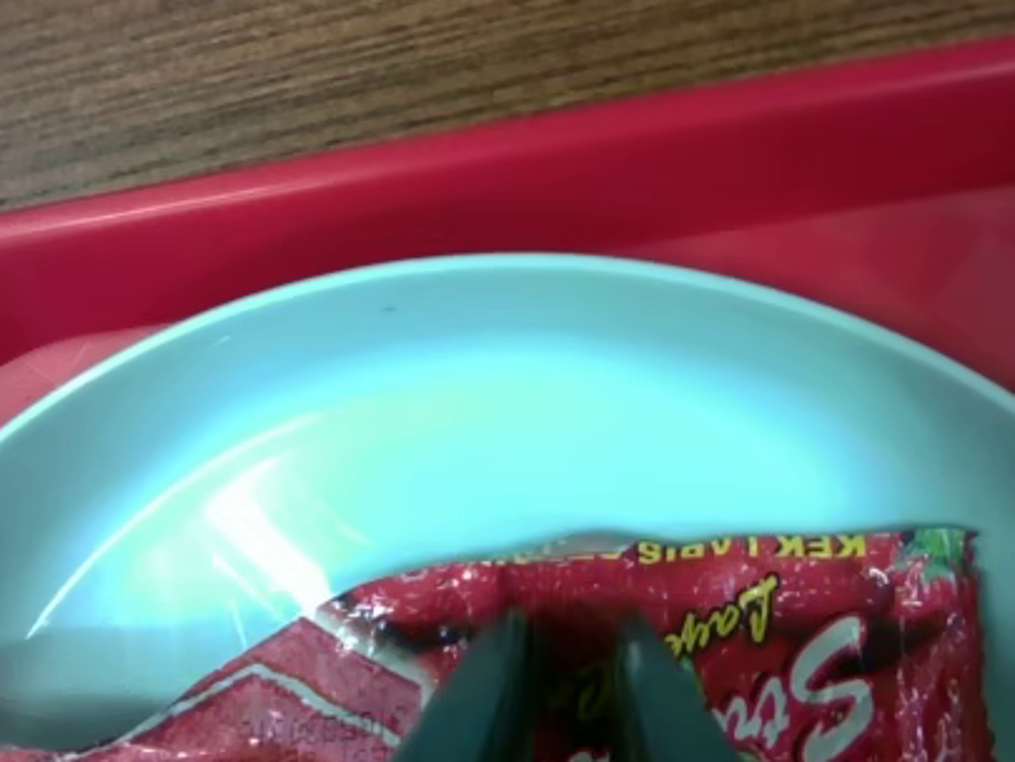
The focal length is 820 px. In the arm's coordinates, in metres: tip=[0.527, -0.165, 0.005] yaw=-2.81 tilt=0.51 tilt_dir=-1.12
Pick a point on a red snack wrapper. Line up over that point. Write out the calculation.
Red snack wrapper: pixel (820, 625)
Spot straight below the gripper: (567, 650)
Offset right in the picture ≈ 0.028 m
Offset up in the picture ≈ 0.005 m
Picture right, in the arm's axes = (cos(yaw), sin(yaw)) = (cos(-2.81), sin(-2.81)) = (-0.946, -0.326)
Picture up, in the arm's axes = (-sin(yaw), cos(yaw)) = (0.326, -0.946)
Move = offset right × picture right + offset up × picture up = 0.028 × (-0.946, -0.326) + 0.005 × (0.326, -0.946) = (-0.025, -0.014) m
New position = tip + move = (0.527, -0.165) + (-0.025, -0.014) = (0.502, -0.179) m
Length of the move = √((-0.025)² + (-0.014)²) = 0.029 m
Lined up before moving (within 0.02 m)? 0.029 ≥ 0.02, so no
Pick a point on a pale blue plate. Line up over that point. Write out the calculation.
Pale blue plate: pixel (399, 414)
Spot straight below the gripper: (567, 650)
Offset right in the picture ≈ -0.020 m
Offset up in the picture ≈ 0.028 m
Picture right, in the arm's axes = (cos(yaw), sin(yaw)) = (cos(-2.81), sin(-2.81)) = (-0.946, -0.326)
Picture up, in the arm's axes = (-sin(yaw), cos(yaw)) = (0.326, -0.946)
Move = offset right × picture right + offset up × picture up = -0.020 × (-0.946, -0.326) + 0.028 × (0.326, -0.946) = (0.028, -0.020) m
New position = tip + move = (0.527, -0.165) + (0.028, -0.020) = (0.555, -0.185) m
Length of the move = √(0.028² + (-0.020)²) = 0.034 m
Lined up before moving (within 0.02 m)? 0.034 ≥ 0.02, so no
